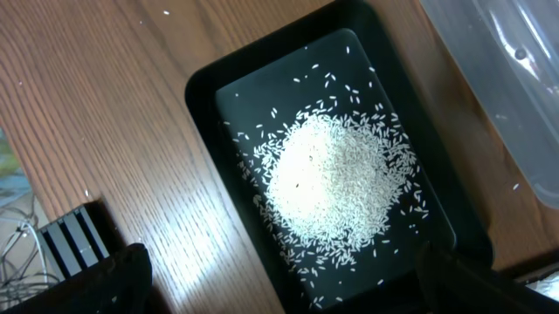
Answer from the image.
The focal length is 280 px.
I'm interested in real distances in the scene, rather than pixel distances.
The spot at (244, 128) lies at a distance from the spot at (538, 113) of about 29 centimetres.
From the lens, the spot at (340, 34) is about 28 centimetres away.
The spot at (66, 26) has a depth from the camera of 30 centimetres.
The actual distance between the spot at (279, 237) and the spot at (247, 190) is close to 6 centimetres.
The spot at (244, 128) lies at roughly 29 centimetres from the camera.
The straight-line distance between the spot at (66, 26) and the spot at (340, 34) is 29 centimetres.
